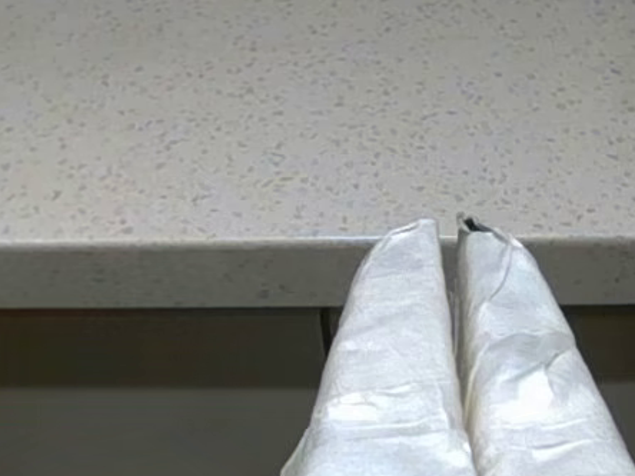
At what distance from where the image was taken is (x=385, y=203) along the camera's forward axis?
306 mm

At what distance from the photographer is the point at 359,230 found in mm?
299

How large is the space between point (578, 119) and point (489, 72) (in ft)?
0.131

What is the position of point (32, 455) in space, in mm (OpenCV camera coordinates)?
(-129, 99, 416)

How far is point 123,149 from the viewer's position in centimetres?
33.4

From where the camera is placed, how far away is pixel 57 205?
0.318 m

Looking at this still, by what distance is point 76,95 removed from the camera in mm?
357

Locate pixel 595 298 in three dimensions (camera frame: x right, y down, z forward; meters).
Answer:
(0.094, 0.020, 0.304)

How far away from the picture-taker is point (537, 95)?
33.5 cm

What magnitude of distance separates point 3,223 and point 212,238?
73 mm

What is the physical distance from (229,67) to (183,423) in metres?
0.148

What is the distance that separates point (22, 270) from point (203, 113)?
0.086 meters

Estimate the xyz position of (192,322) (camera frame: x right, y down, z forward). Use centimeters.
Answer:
(-4.4, 3.1, 33.0)

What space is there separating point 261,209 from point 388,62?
0.086 metres

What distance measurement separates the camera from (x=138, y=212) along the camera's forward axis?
1.025 ft

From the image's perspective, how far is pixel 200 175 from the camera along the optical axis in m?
0.322

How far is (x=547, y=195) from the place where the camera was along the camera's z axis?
302mm
